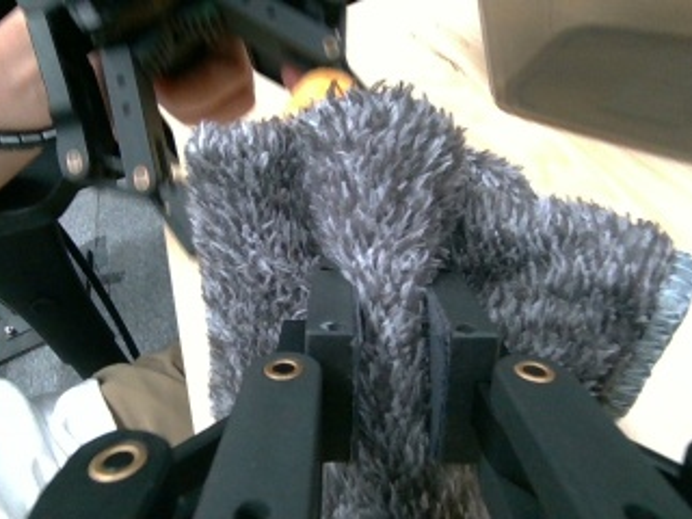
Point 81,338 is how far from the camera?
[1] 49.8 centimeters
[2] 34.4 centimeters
1

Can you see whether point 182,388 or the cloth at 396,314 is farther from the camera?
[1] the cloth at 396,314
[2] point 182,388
2

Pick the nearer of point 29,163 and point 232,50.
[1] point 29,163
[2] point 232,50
2

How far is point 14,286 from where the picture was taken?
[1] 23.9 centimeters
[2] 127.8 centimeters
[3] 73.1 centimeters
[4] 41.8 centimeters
4

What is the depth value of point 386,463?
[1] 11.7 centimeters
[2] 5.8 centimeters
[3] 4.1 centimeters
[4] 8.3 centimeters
4

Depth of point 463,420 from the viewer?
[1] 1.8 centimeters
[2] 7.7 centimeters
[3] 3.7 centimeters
2

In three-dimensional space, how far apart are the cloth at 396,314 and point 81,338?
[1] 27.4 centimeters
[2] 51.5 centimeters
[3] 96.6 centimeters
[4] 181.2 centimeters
2

